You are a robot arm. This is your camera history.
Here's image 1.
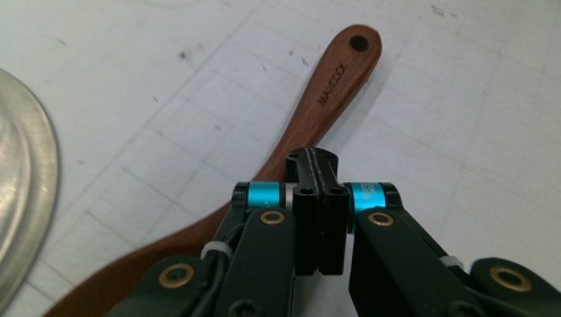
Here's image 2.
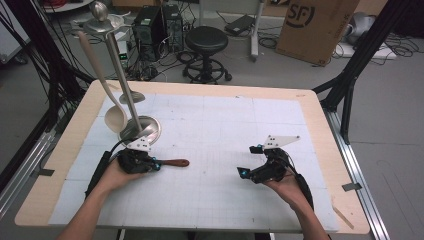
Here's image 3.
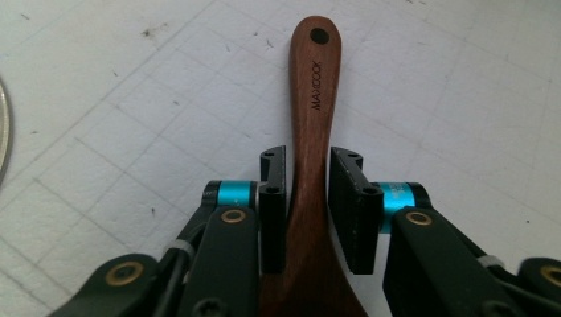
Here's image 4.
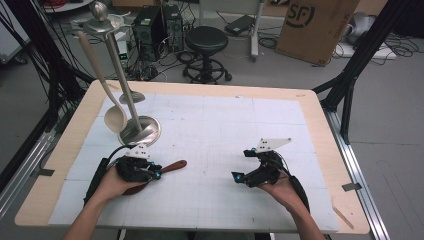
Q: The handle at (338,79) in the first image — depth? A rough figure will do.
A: 11 cm
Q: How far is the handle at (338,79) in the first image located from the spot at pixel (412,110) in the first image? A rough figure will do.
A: 5 cm
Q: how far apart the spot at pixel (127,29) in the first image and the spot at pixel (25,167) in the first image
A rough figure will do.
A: 8 cm
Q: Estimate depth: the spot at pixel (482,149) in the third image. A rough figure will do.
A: 13 cm
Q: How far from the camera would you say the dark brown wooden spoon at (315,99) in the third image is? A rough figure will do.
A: 10 cm
